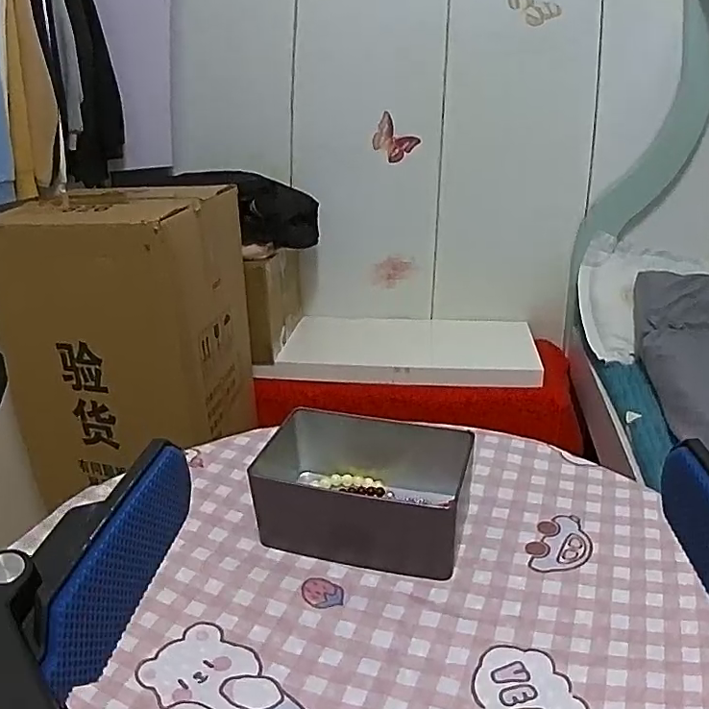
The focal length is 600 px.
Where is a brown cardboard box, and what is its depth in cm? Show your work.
Pixel: (273, 292)
Edge pixels: (271, 256), (276, 355)
Span in the image = sqrt((276 - 271)**2 + (355 - 256)**2) = 99 px
Real span ~ 23.8 cm
Distance from the camera = focal length * real span / span in the image = 600 * 23.8 / 99 = 144.2 cm
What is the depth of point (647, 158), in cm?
146.9
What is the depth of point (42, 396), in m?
0.98
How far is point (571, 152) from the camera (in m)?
1.50
